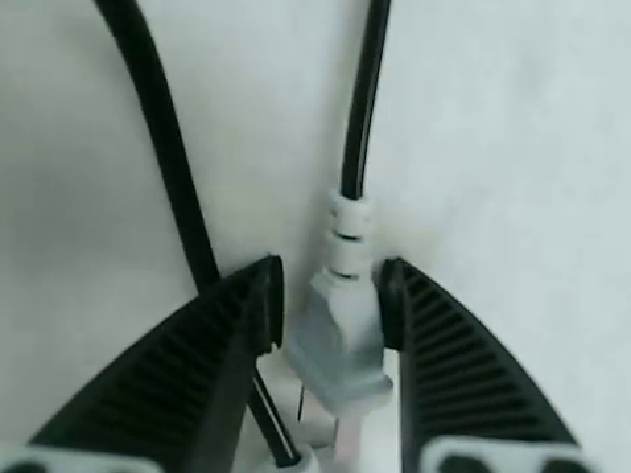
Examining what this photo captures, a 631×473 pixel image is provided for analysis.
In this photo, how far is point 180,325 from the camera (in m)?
0.108

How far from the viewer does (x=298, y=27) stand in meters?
0.109

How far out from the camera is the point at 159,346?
0.103m

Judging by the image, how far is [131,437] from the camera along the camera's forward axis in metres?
0.086

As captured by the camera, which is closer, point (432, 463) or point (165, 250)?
point (432, 463)

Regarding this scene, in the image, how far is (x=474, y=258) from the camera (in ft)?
0.454

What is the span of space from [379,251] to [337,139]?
0.099 feet

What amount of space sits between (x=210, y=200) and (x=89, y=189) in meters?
0.025

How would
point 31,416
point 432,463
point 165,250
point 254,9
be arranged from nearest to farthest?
point 432,463 < point 254,9 < point 165,250 < point 31,416

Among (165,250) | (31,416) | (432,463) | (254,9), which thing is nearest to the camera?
(432,463)

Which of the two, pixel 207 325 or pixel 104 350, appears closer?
pixel 207 325

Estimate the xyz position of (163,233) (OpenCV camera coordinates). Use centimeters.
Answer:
(-3.3, -0.1, 12.8)

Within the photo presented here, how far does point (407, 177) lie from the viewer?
12.8 cm

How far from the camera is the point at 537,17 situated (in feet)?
0.361

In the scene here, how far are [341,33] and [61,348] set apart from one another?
99mm

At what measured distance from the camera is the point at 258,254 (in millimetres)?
136

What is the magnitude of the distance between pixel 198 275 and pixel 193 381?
1.51 inches

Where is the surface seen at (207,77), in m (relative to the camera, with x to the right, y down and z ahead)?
(-0.021, -0.031, 0.114)

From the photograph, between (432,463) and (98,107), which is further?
(98,107)

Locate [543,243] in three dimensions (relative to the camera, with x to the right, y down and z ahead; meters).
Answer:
(0.051, 0.002, 0.136)

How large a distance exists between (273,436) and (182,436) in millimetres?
65

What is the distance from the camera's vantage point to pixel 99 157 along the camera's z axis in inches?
4.66

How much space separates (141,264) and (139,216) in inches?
0.49
